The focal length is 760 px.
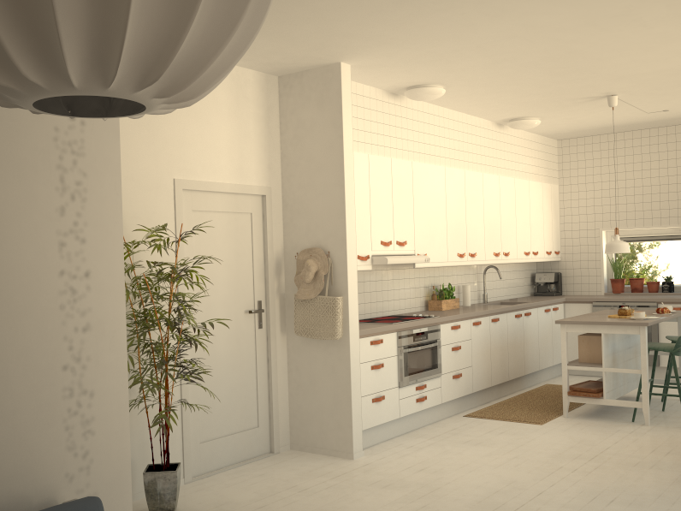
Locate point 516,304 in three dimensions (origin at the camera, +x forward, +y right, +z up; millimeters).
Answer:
(8554, 1978, -550)

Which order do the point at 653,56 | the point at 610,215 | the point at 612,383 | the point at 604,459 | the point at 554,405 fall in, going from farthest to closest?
the point at 610,215, the point at 554,405, the point at 612,383, the point at 653,56, the point at 604,459

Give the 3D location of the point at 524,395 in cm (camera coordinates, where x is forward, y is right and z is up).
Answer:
(783, 189, -144)

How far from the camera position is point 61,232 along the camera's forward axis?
7.85 feet

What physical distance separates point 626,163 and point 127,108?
8885 mm

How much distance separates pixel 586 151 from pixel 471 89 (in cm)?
345

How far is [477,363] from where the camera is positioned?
285 inches

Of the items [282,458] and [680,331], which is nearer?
[282,458]

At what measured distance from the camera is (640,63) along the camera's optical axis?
5900 mm

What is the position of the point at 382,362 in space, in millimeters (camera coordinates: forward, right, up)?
(5952, 332, -841)

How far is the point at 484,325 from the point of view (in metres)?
7.39

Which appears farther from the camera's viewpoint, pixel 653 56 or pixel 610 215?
pixel 610 215

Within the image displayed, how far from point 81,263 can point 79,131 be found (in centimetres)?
43

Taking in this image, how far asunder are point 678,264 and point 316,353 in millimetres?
5350

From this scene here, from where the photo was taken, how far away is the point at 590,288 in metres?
9.45

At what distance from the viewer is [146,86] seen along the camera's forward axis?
38.4 inches

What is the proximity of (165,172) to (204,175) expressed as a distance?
13.8 inches

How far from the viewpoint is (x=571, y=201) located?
959cm

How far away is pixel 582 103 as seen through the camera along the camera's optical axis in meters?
7.40

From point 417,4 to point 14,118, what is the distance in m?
2.71

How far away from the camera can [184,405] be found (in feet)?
16.5

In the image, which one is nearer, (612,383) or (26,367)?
(26,367)

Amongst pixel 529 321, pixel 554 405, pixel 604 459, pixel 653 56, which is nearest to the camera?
pixel 604 459
